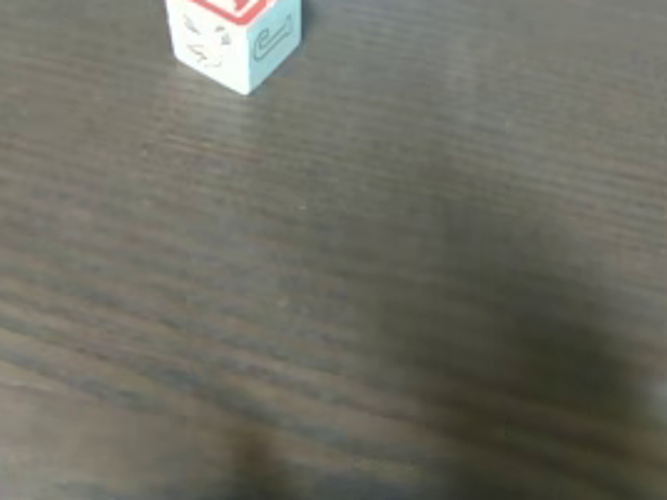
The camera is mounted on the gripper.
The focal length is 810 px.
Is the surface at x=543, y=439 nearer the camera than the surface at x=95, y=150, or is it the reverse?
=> The surface at x=543, y=439.
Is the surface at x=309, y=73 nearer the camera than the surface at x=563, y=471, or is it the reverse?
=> The surface at x=563, y=471.
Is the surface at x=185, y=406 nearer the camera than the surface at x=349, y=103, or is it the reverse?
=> The surface at x=185, y=406.
